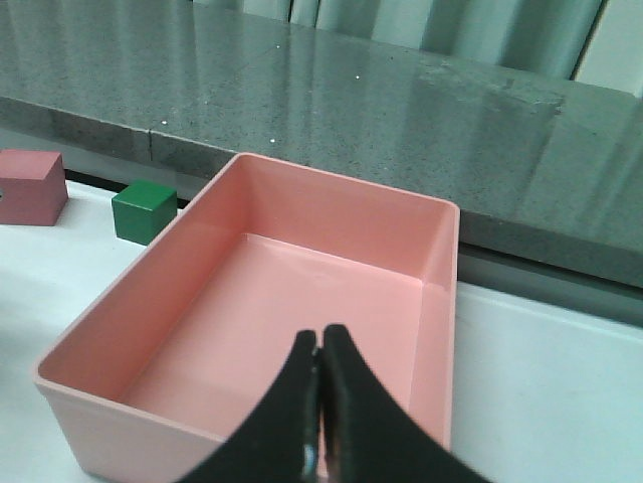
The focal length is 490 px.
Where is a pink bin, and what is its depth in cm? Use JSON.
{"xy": [120, 422], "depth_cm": 27.7}
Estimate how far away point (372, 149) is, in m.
0.606
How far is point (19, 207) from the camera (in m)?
0.533
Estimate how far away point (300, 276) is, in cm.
52.9
